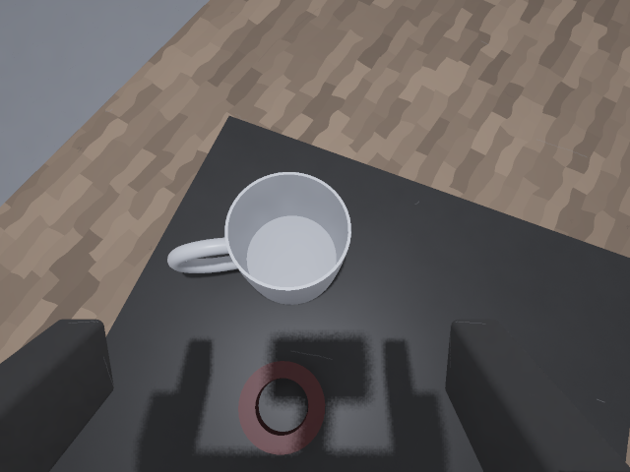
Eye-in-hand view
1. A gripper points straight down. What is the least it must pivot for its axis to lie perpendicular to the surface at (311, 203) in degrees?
87
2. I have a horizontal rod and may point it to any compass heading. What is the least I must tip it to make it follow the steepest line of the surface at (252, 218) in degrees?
87
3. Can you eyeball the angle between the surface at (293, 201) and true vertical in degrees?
3
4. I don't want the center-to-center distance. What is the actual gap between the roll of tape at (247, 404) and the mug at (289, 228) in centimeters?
3.7
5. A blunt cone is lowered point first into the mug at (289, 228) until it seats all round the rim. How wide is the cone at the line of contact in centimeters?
6.9
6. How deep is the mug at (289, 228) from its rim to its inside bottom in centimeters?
5.9
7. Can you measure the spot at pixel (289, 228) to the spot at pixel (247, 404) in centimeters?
12.1
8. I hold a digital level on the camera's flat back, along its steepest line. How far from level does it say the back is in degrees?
19
